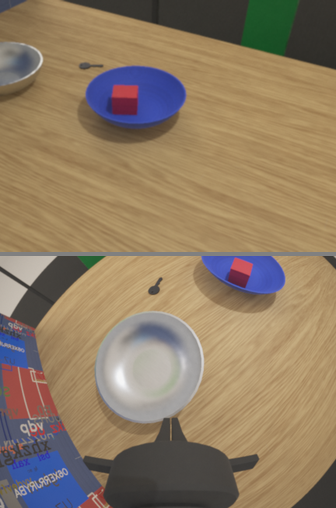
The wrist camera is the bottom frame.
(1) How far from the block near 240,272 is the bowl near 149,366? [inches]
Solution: About 9.4 inches
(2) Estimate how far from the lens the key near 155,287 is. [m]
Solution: About 0.258 metres
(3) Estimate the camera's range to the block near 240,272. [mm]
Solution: About 192 millimetres
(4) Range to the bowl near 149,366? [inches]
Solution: About 9.5 inches
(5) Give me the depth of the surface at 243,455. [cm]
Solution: About 20.2 centimetres
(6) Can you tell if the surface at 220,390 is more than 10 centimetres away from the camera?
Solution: Yes
